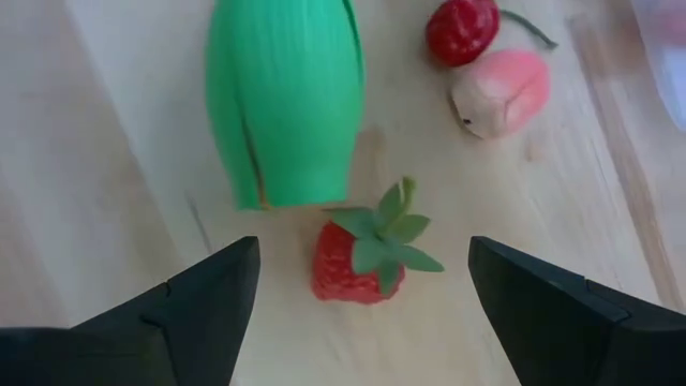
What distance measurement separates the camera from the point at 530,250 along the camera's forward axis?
0.467 ft

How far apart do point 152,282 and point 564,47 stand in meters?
0.185

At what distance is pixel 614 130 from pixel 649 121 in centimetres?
1.6

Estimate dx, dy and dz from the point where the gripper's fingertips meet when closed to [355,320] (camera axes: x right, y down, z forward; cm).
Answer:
(-0.5, 3.1, 2.7)

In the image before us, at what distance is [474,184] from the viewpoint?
5.46 inches

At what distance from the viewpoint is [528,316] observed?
0.080m

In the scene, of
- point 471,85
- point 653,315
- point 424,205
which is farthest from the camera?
point 424,205

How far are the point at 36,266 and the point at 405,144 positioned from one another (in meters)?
0.141

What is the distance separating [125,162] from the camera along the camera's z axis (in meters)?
0.124

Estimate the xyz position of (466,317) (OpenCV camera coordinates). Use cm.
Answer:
(5.0, 5.0, 14.1)

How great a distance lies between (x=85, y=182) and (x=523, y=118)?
155mm

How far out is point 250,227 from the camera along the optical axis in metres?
0.130

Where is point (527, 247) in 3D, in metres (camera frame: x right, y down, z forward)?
(0.076, 0.022, 0.142)

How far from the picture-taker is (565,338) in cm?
6.9

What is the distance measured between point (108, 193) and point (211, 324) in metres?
0.081

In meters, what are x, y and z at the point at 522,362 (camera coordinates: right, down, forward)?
(0.043, 0.041, 0.083)

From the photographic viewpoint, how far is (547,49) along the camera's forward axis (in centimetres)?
13.9

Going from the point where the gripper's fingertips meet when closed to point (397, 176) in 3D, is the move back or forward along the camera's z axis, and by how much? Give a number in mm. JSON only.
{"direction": "forward", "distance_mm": 26}

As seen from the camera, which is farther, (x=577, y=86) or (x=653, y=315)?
(x=577, y=86)

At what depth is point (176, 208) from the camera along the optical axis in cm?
12.7

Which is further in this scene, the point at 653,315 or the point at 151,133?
the point at 151,133

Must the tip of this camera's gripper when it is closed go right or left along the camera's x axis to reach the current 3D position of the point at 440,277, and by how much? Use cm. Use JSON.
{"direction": "right", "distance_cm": 2.8}

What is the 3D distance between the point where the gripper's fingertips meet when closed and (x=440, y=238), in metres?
0.040

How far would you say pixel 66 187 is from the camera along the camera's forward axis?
0.123 meters

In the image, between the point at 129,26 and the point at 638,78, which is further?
the point at 638,78

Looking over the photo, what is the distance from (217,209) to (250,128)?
0.047 m

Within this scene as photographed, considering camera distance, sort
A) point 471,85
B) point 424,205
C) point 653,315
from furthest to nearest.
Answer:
point 424,205, point 471,85, point 653,315
